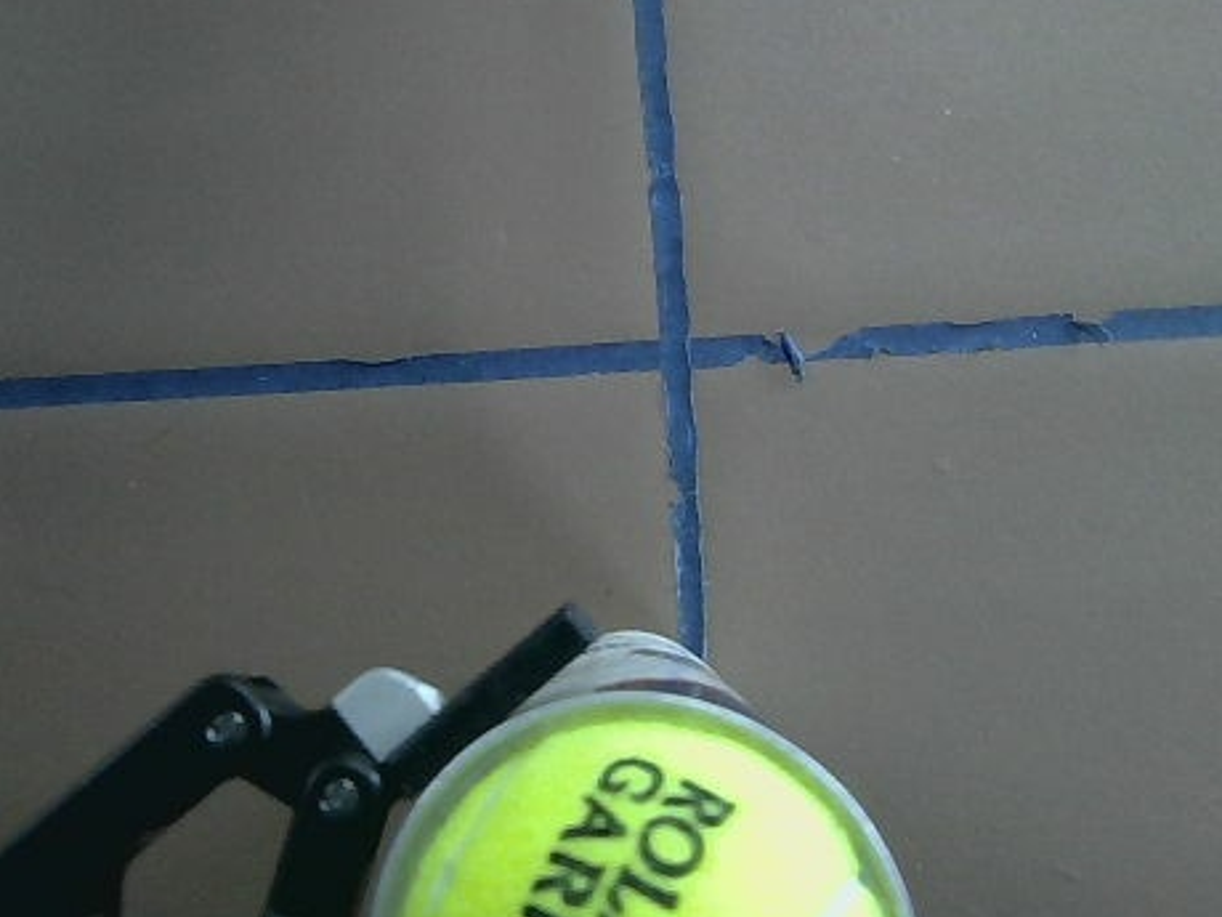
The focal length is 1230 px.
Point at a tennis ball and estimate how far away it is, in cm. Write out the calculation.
Pixel: (630, 875)
Endpoints: (386, 871), (893, 871)
Apparent span = 893 − 386 = 507 px
Real span ≈ 5.9 cm
Distance from the camera = focal length × real span ÷ apparent span = 1230 × 5.9 ÷ 507 = 14.3 cm
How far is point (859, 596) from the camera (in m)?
0.377
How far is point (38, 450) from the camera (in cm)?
39.8
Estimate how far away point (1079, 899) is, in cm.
36.2
